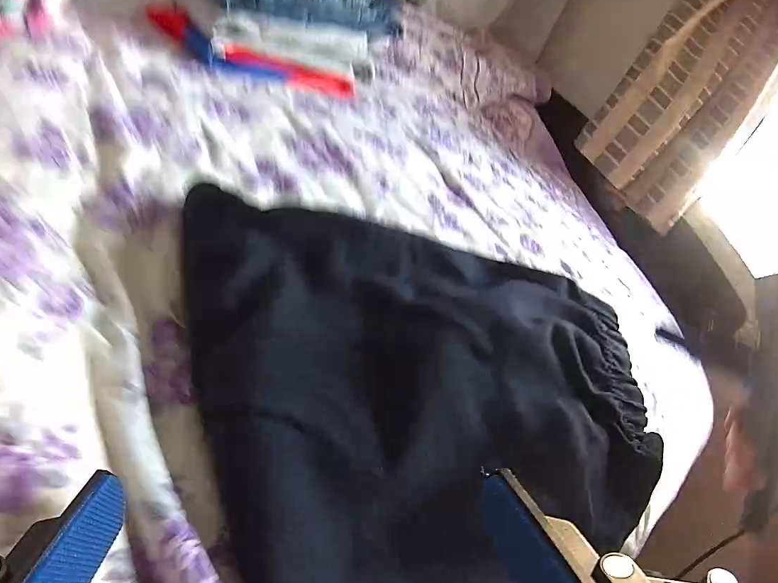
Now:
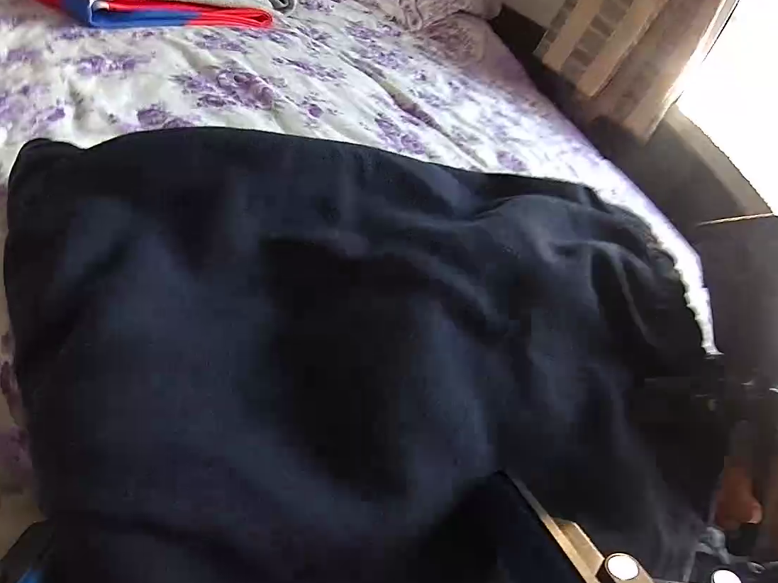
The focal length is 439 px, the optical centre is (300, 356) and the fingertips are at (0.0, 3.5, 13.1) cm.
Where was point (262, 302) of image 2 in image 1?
[354, 318]
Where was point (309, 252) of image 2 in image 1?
[380, 293]
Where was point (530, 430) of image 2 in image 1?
[510, 428]
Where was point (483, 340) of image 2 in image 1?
[483, 364]
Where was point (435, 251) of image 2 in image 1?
[455, 306]
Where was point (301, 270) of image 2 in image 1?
[374, 304]
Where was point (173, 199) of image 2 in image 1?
[302, 244]
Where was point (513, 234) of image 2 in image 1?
[503, 305]
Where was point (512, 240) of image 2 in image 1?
[502, 308]
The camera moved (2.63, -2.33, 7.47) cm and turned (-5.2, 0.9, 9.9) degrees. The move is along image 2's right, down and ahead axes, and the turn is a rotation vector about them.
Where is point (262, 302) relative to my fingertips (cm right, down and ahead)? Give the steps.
Match in image 1: (354, 318)
Lens distortion: small
Without the rotation = (354, 318) rotated by (5.2, -0.9, -9.9) degrees = (337, 269)
Disparity in x = 337 − 262 = 75 px
Pixels from centre = 337 − 300 = 37 px
Depth = (focal length × move right − pixels from centre × move ahead) ÷ disparity = (439 × 2.63 − 37 × 7.47) ÷ 75 = (1154.57 − 276.39) ÷ 75 = 878.18 ÷ 75 = 11.7 cm
Right of the camera = (x − centre x) × depth ÷ focal length = (262 − 300) × 11.7 ÷ 439 = -1.0 cm
Down from the camera = (y − centre y) × depth ÷ focal length = (302 − 356) × 11.7 ÷ 439 = -1.4 cm
Offset = (right, down, depth) − fingertips = (-1.0, -1.4, 11.7) − (0.0, 3.5, 13.1) = (-1.0, -4.9, -1.4) cm
Between the fingers? no
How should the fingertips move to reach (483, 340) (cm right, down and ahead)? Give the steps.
Match in image 1: (483, 364)
Lens distortion: small
Without the rotation = (483, 364) rotated by (5.2, -0.9, -9.9) degrees = (471, 293)
Disparity in y = 293 − 340 = -47 px
Pixels from centre = 293 − 356 = -63 px
Depth = (focal length × move down − pixels from centre × move ahead) ÷ disparity = (439 × (-2.33) − (-63) × 7.47) ÷ (-47) = (-1022.87 − (-470.61)) ÷ (-47) = -552.26 ÷ (-47) = 11.8 cm
Right of the camera ≈ 5.2 cm
Down from the camera ≈ -0.5 cm
Offset = (right, down, depth) − fingertips = (5.2, -0.5, 11.8) − (0.0, 3.5, 13.1) = (5.2, -4.0, -1.3) cm
Between the fingers? no
